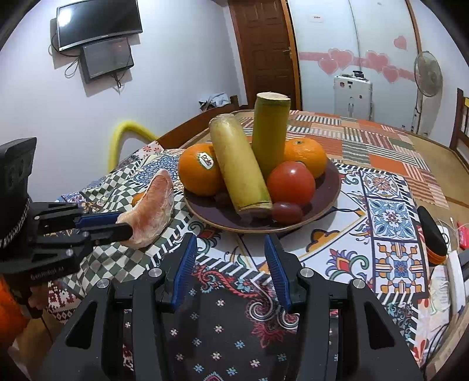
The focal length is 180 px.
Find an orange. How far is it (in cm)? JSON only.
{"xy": [199, 170], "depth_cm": 18.6}
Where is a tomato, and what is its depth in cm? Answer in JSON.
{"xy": [290, 183], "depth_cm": 15.5}
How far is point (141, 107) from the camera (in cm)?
123.1
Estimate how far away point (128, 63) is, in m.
0.910
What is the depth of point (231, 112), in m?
1.293
